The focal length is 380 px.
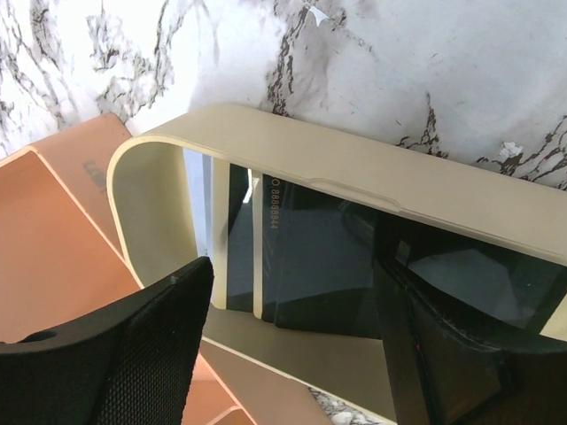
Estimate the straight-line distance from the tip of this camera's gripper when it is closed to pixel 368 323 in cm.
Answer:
4.6

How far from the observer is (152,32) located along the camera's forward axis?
157mm

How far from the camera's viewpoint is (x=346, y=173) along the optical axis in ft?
0.355

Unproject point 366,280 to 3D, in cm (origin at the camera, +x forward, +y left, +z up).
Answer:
(15.1, -3.3, -2.7)

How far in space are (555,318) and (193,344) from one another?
12.9 centimetres

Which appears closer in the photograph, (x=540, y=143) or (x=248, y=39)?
(x=540, y=143)

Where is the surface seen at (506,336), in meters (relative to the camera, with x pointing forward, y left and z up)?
(0.067, -0.041, -0.023)

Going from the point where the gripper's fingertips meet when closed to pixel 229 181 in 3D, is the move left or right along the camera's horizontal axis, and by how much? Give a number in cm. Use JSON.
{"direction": "left", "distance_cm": 2.4}

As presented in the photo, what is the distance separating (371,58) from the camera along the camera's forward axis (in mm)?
123

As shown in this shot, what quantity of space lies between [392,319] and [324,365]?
59 millimetres

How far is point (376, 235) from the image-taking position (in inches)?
5.43

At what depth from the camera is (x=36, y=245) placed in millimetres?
207

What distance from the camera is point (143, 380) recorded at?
89 millimetres

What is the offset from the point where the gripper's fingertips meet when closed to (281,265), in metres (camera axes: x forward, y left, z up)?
(0.011, 0.005, -0.001)

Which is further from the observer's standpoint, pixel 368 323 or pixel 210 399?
pixel 210 399

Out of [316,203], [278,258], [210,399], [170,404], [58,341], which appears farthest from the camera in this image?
[210,399]

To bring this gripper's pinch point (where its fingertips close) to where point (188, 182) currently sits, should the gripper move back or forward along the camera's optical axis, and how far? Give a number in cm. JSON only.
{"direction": "forward", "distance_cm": 1.8}

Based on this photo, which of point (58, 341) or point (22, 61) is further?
point (22, 61)

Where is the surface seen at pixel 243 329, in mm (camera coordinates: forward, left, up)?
(178, 18, -54)

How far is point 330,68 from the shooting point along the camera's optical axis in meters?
0.131

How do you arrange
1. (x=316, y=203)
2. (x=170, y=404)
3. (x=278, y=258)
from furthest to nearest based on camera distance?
1. (x=278, y=258)
2. (x=316, y=203)
3. (x=170, y=404)

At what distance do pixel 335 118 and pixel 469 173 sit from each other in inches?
2.02

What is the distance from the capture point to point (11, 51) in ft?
0.665

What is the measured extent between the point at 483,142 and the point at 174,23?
0.121 m

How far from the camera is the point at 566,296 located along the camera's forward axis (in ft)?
0.413

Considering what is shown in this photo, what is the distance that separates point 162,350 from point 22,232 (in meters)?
0.148

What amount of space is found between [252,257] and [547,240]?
108mm
